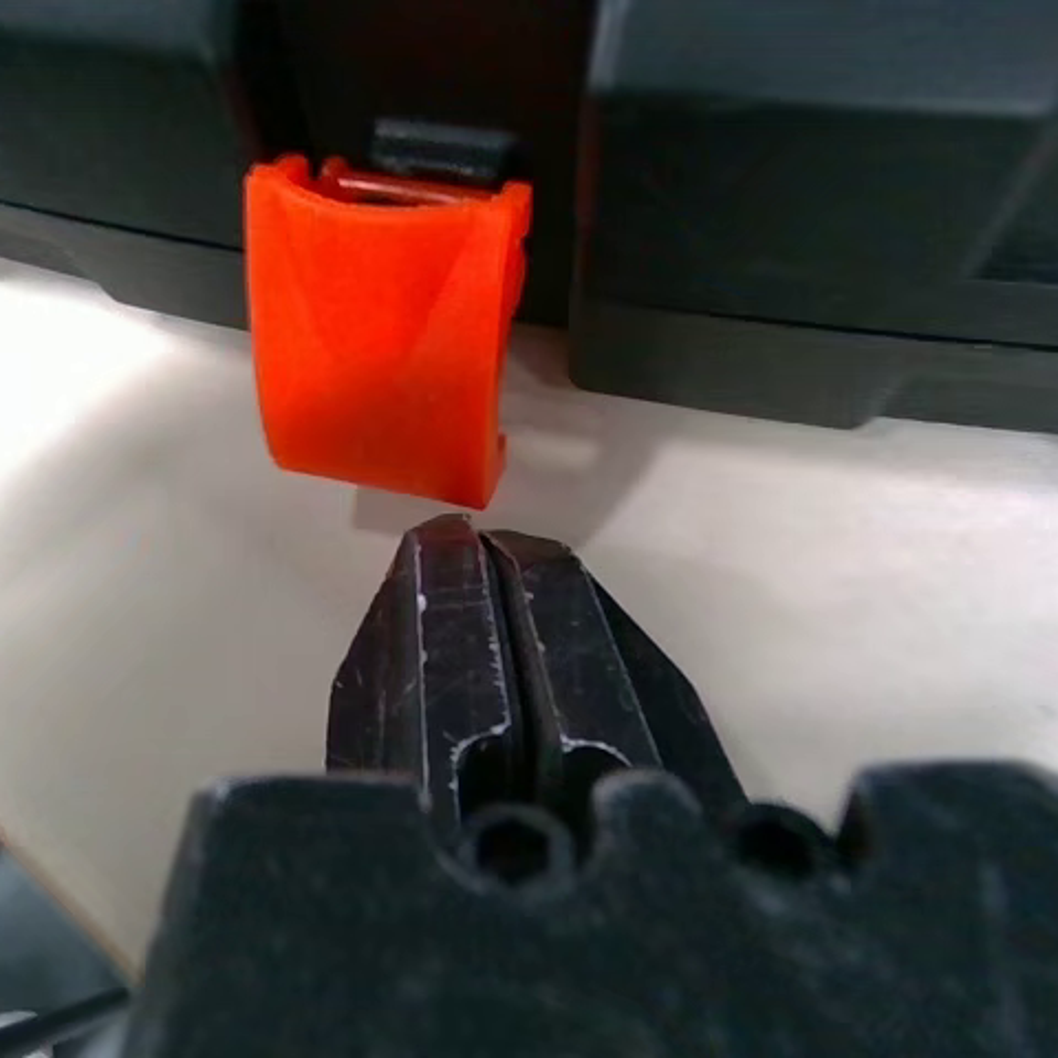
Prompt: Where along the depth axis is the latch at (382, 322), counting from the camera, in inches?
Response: The camera is separated from the latch at (382, 322) by 3.3 in.

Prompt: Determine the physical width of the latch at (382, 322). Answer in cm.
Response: Width-wise, the latch at (382, 322) comes in at 2.6 cm.

